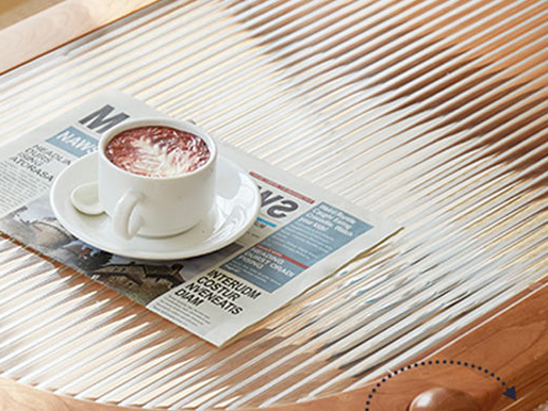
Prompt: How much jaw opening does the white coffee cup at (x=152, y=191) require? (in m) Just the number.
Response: 0.09

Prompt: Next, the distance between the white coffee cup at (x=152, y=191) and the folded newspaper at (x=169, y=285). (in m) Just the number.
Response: 0.07

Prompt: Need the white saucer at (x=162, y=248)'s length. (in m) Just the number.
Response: 0.15

